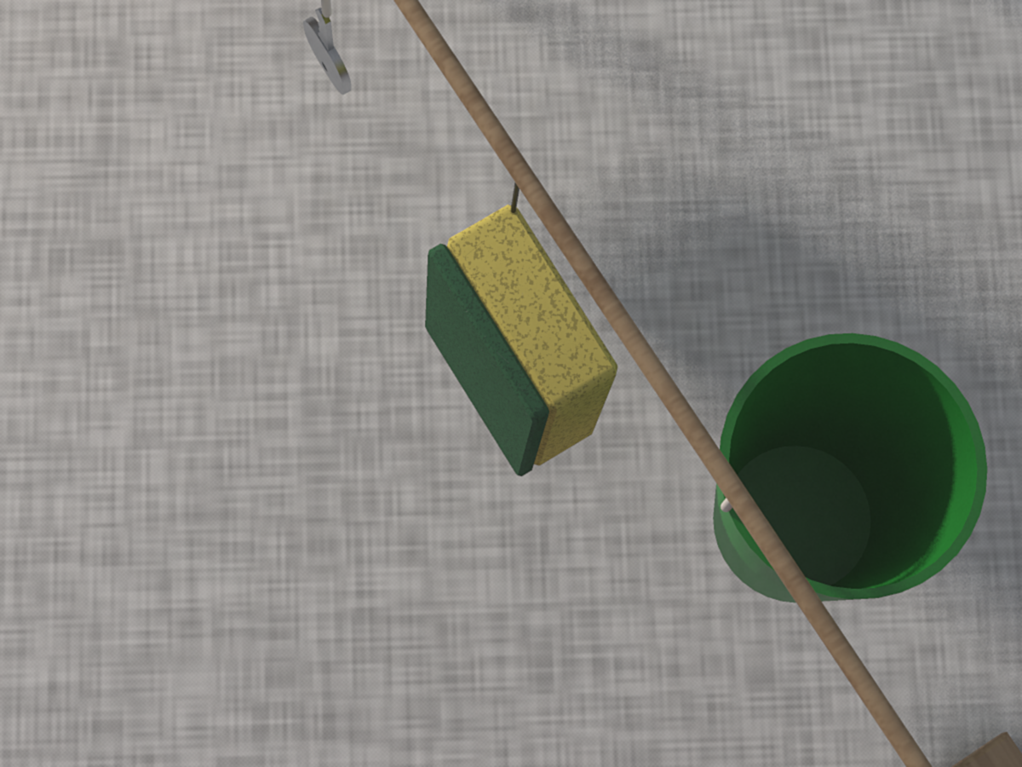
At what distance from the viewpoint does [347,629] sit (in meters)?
0.847

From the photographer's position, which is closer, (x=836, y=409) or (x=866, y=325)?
(x=836, y=409)

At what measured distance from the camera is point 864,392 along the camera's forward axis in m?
0.705

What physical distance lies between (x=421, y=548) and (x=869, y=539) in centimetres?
18.1

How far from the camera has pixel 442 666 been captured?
2.775 ft

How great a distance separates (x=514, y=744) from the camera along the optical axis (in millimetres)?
841

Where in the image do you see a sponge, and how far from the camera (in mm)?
(516, 339), 686 mm

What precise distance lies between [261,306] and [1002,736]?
31.6 centimetres

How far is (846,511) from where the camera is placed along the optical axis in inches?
29.81

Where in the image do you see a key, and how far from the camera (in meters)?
(327, 50), 0.812 meters

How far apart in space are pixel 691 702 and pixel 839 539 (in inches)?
4.73

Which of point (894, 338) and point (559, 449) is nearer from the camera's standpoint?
point (559, 449)

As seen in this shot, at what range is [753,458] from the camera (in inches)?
29.85

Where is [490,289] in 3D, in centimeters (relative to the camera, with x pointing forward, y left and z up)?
(68.9, 0.6, 2.8)

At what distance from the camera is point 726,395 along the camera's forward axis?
0.873 meters

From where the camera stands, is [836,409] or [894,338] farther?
[894,338]

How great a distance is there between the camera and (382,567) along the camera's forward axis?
85.3cm

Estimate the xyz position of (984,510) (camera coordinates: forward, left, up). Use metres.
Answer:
(0.867, -0.177, -0.047)

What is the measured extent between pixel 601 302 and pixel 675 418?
0.038 metres
